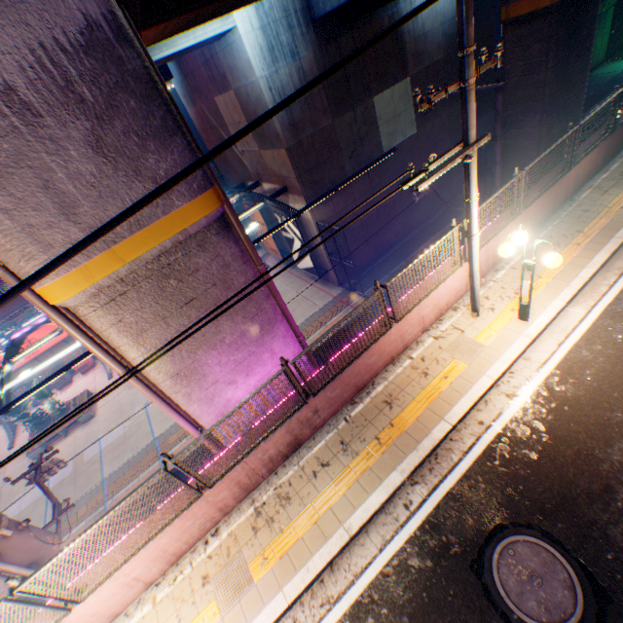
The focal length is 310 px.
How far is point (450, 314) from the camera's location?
8125mm

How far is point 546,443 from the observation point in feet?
18.2

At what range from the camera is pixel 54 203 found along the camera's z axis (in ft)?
14.2

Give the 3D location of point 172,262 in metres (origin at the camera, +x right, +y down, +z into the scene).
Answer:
(-2.47, -0.87, 5.54)

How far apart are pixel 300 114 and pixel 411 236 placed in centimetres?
1136

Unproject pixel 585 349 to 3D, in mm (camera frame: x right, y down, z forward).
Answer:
(5715, 802, 6496)

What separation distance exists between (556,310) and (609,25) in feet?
148

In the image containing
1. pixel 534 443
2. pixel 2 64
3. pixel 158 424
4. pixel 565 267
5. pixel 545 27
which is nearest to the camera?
pixel 2 64

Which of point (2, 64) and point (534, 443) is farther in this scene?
point (534, 443)

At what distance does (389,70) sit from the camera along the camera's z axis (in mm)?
17188

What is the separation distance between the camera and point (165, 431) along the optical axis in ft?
55.9

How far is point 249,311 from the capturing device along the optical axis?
22.3 feet

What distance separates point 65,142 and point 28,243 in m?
1.48

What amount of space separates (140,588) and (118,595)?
371 mm

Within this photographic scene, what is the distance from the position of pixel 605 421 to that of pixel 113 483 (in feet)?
64.0

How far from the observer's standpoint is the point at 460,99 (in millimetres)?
4926

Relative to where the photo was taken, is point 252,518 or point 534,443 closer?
point 534,443

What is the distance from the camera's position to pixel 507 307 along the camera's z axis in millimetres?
7688

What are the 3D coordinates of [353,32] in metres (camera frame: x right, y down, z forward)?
(2.08, -13.71, 15.31)

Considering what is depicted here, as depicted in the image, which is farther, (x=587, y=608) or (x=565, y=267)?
(x=565, y=267)

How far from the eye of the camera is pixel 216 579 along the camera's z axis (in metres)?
5.62

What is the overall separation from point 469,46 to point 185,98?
2327cm

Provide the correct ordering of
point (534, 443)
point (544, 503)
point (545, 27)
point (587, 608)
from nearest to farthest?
point (587, 608) < point (544, 503) < point (534, 443) < point (545, 27)
